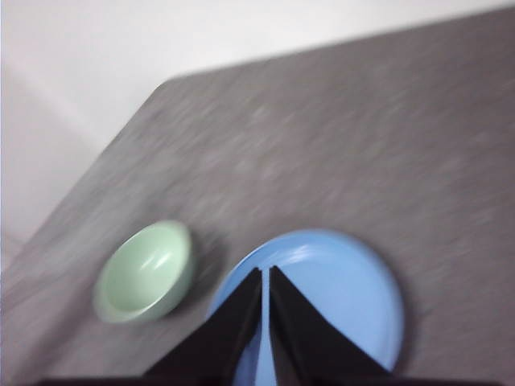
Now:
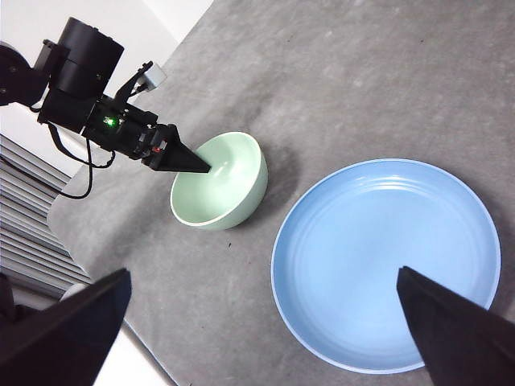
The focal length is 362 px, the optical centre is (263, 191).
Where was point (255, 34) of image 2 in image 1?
[174, 140]
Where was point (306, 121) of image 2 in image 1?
[226, 209]
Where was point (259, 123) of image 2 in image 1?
[183, 215]
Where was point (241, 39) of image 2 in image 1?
[161, 145]
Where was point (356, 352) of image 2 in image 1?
out of view
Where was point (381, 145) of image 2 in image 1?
[291, 222]
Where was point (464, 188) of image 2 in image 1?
[357, 247]
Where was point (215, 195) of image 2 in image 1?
[145, 287]
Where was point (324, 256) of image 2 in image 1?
hidden
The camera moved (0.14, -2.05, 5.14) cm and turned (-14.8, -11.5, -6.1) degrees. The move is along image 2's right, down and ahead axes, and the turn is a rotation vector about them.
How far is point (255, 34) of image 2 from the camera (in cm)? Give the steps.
In image 1: (174, 140)
Lens distortion: small
Corrected for the turn = (174, 140) rotated by (14.8, 11.5, 6.1) degrees = (256, 36)
Parallax in y = 36 − 34 = 2 px, too small to triangulate
Estimated depth ≈ 68.0 cm
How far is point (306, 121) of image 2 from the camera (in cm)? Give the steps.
In image 1: (226, 209)
Lens distortion: small
Corrected for the turn = (226, 209) rotated by (14.8, 11.5, 6.1) degrees = (303, 114)
Parallax in y = 114 − 121 = -7 px, too small to triangulate
Estimated depth ≈ 48.9 cm
